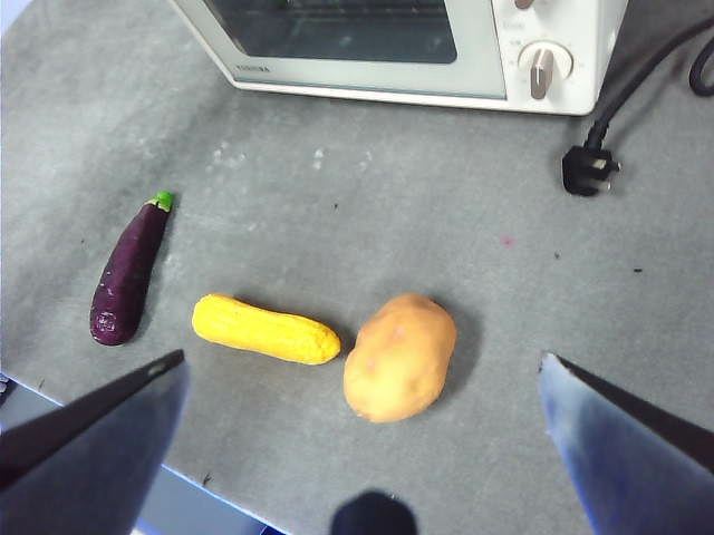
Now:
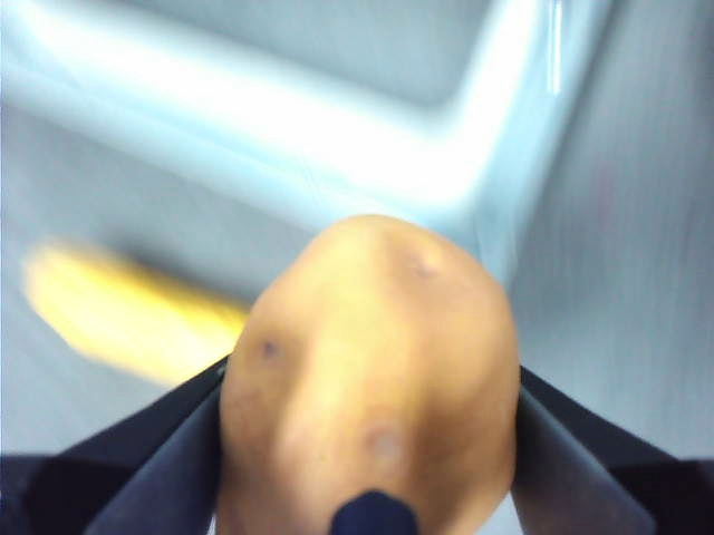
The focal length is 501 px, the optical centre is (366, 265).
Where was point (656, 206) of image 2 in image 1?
[535, 241]
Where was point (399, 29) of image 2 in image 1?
[391, 167]
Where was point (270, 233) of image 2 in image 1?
[320, 278]
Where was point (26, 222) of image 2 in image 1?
[182, 287]
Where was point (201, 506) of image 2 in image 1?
on the gripper
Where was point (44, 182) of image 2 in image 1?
[194, 264]
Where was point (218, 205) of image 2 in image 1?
[291, 266]
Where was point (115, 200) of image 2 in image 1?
[234, 269]
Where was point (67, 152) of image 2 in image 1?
[209, 247]
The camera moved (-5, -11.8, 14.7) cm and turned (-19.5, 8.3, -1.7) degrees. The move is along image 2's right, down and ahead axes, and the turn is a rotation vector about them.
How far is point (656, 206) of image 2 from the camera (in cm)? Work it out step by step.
Match in image 1: (535, 241)
Lens distortion: small
Without the rotation = (535, 241) rotated by (19.5, -8.3, 1.7) degrees = (470, 69)
Parallax in x = 470 - 656 = -186 px
Pixels from centre = 470 - 366 = 104 px
Depth = (focal length × move right - pixels from centre × move ahead) / parallax = (501 × (-5) - 104 × 14.7) / (-186) = (-2505 - 1528.8) / (-186) = -4033.8 / (-186) = 21.7 cm
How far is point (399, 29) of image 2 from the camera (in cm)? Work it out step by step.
Match in image 1: (391, 167)
Lens distortion: small
Without the rotation = (391, 167) rotated by (19.5, -8.3, 1.7) degrees = (322, -32)
Parallax in x = 322 - 399 = -77 px
Pixels from centre = 322 - 366 = -44 px
Depth = (focal length × move right - pixels from centre × move ahead) / parallax = (501 × (-5) - (-44) × 14.7) / (-77) = (-2505 - (-646.8)) / (-77) = -1858.2 / (-77) = 24.1 cm
